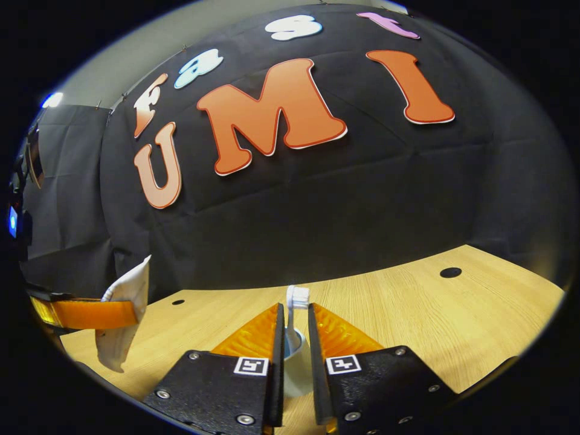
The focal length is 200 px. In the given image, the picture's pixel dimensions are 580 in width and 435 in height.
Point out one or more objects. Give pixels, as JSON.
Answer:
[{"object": "toothbrush", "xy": [295, 308]}]

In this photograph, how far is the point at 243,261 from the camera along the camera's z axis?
0.600 metres

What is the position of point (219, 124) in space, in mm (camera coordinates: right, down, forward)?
(-202, -305, 471)

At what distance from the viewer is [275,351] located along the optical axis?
79mm

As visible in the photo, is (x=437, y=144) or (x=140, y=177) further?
(x=140, y=177)

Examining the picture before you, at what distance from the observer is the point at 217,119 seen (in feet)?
1.530

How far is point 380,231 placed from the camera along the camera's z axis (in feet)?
1.547

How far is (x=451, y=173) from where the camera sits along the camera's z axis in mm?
362

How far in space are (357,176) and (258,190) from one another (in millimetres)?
258

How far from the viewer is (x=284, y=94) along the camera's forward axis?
1.325ft

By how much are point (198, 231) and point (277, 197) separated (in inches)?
12.53

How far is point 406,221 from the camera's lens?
0.443 metres

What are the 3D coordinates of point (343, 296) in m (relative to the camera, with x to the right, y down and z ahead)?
(0.133, 0.221, 0.433)

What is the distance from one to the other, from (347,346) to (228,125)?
0.571 m

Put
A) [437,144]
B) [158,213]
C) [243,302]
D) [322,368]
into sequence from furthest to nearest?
[158,213] → [243,302] → [437,144] → [322,368]

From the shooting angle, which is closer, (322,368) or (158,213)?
(322,368)

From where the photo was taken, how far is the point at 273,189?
0.505 metres

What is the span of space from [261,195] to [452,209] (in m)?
0.535
